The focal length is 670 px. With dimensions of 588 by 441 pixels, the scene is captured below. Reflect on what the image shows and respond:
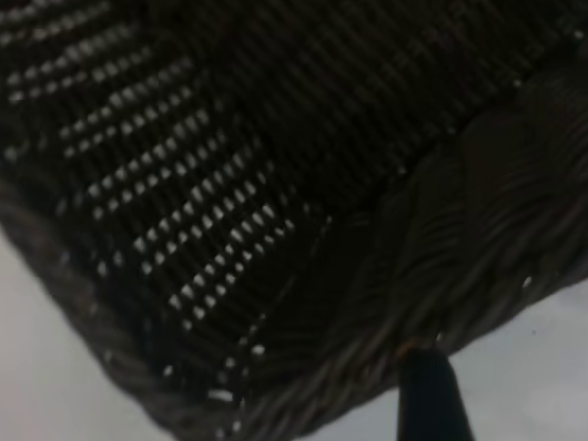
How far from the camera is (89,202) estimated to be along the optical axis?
202 mm

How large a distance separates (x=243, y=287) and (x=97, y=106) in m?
0.076

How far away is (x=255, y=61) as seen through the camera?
10.05 inches

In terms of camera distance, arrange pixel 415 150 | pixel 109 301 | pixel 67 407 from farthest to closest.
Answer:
pixel 67 407
pixel 415 150
pixel 109 301

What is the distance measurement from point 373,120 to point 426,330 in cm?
11.2

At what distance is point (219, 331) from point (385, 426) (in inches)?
4.12

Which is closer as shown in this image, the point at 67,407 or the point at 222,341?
the point at 222,341

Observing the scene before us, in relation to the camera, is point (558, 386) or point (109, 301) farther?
point (558, 386)

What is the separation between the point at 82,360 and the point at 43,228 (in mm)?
176

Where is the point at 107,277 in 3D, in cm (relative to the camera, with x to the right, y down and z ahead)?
(-5.3, 1.6, 19.2)

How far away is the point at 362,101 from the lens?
24.4cm

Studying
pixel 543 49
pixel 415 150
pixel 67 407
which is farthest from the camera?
pixel 67 407

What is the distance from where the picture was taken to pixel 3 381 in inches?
14.91

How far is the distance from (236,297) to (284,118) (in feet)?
0.249

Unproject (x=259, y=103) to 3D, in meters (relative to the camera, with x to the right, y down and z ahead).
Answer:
(-0.013, -0.045, 0.259)

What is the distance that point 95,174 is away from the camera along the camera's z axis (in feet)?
0.684

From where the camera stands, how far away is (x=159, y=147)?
0.754ft

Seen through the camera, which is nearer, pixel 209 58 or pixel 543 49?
pixel 543 49

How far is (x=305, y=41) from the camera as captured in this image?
24.6 cm

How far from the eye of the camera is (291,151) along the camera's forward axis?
0.850ft

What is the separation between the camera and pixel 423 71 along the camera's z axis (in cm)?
23.2

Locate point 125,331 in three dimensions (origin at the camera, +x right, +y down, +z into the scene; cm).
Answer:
(-4.6, 3.1, 18.7)

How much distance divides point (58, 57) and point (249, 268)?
3.67 inches
